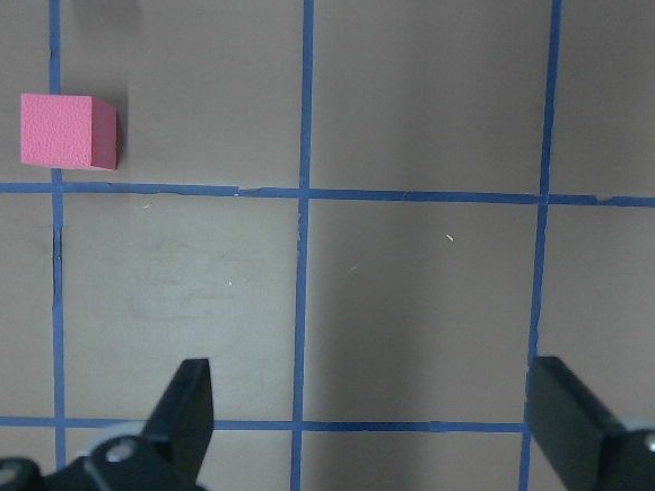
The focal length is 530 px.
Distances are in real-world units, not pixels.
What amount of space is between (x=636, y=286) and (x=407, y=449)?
0.954 feet

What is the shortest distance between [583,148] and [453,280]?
18.4 cm

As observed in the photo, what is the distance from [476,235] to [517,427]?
208 mm

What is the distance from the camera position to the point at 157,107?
1.666ft

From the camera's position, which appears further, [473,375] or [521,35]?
[473,375]

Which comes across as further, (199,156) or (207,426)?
(199,156)

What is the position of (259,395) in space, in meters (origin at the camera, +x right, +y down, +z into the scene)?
(-0.070, 0.153, 0.540)

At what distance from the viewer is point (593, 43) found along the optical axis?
1.682 ft

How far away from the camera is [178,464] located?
0.114 m

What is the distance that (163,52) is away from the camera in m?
0.503

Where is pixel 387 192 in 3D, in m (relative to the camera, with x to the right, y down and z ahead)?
(0.060, -0.053, 0.523)

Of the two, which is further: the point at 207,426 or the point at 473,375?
the point at 473,375

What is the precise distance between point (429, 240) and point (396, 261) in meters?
0.039

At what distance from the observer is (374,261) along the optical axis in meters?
0.529

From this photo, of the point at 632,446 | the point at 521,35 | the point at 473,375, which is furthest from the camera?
the point at 473,375

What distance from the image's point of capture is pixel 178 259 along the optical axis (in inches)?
20.60

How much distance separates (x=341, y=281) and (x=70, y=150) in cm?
27.3

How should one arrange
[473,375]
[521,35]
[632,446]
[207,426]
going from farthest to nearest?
[473,375] > [521,35] > [207,426] > [632,446]

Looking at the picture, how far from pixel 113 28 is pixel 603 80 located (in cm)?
47.8

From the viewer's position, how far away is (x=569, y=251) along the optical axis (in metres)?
0.534

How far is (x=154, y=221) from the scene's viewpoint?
0.519 meters

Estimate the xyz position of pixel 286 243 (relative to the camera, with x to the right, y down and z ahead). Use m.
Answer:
(-0.041, -0.002, 0.525)

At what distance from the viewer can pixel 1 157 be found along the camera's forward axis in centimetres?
50.8
